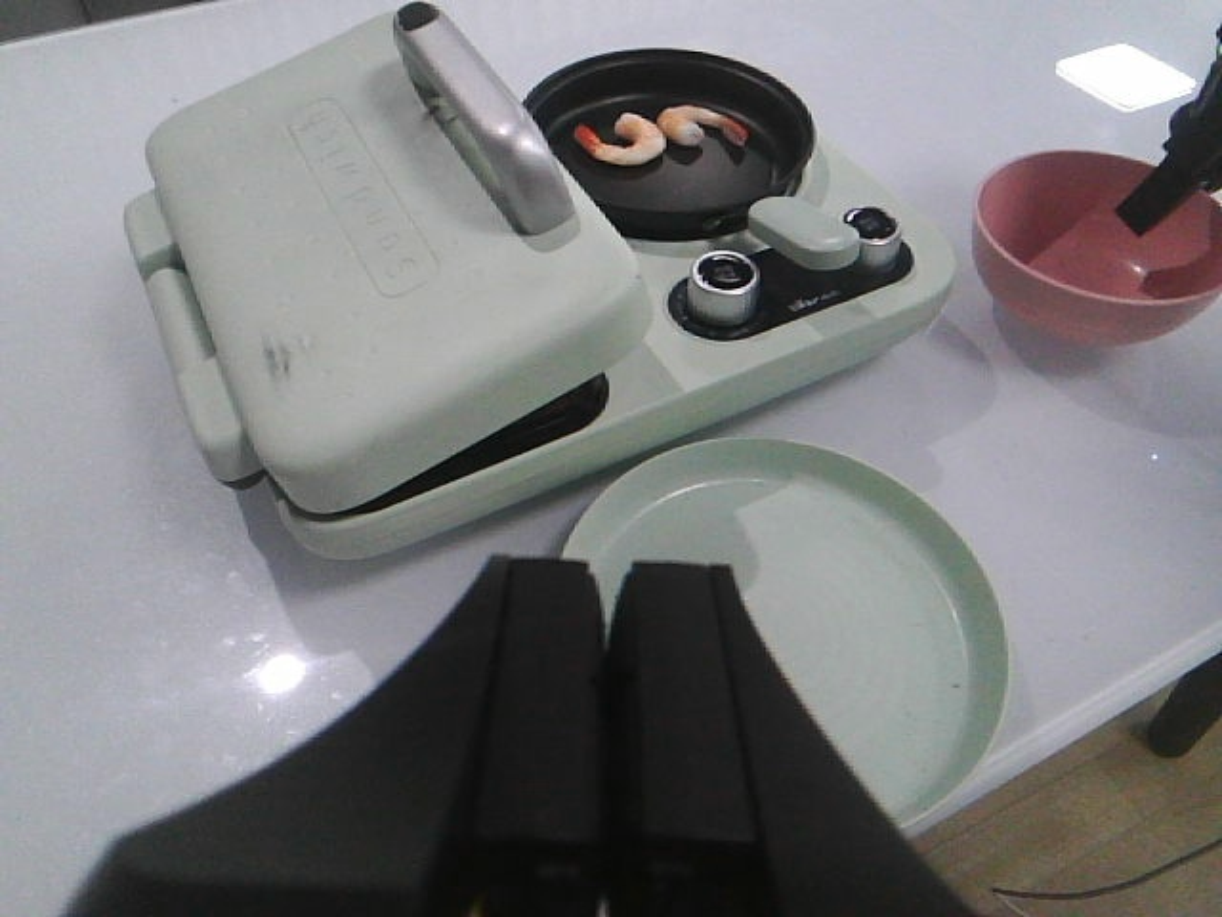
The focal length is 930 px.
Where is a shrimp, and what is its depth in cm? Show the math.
Position in the image: (680, 123)
Endpoints: (659, 126), (743, 126)
Apparent size = 743 - 659 = 84 px
Physical size ≈ 5.0 cm
Depth = focal length · physical size / apparent size = 930 · 5.0 / 84 = 55.4 cm
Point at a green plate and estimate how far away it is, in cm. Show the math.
Position in the image: (871, 602)
Endpoints: (643, 463), (996, 725)
Apparent size = √((996 - 643)² + (725 - 463)²) = 440 px
Physical size ≈ 17.8 cm
Depth = focal length · physical size / apparent size = 930 · 17.8 / 440 = 37.6 cm
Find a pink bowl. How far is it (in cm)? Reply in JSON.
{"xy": [1058, 258], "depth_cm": 54.8}
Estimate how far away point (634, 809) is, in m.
0.075
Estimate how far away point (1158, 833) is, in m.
1.121
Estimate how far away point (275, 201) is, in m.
0.418
